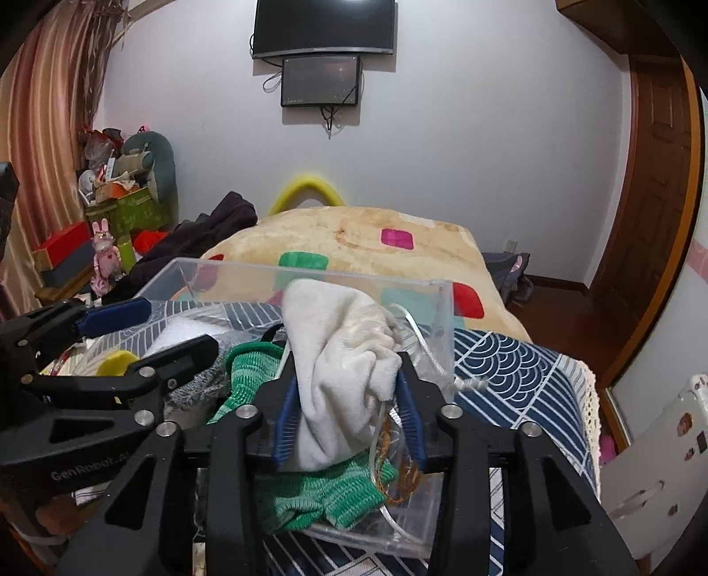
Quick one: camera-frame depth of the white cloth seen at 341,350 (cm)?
10.3 centimetres.
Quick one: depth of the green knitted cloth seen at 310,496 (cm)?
8.2 centimetres.
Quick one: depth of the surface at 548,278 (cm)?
162.1 centimetres.
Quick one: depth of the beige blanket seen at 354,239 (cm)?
67.1 centimetres.
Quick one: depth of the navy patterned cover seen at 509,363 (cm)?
20.5 centimetres.
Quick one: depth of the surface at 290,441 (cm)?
7.9 centimetres.
